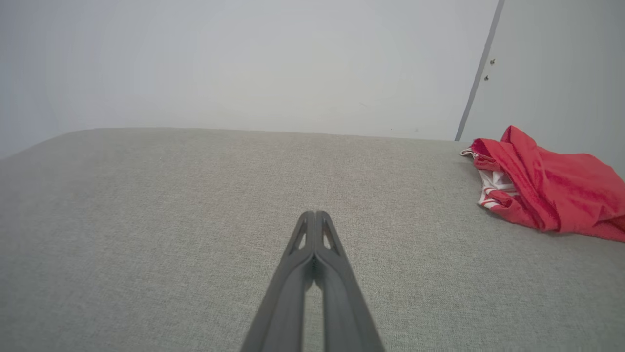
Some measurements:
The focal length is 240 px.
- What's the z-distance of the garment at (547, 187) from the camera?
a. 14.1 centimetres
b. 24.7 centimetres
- b
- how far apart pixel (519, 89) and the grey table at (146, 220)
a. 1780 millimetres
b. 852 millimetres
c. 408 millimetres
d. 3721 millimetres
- b
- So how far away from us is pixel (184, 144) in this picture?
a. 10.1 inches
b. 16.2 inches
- b
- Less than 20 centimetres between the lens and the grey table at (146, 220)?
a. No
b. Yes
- a
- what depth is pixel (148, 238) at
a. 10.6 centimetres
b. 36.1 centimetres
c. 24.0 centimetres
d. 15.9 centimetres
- c
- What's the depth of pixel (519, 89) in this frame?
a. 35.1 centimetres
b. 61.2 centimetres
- b
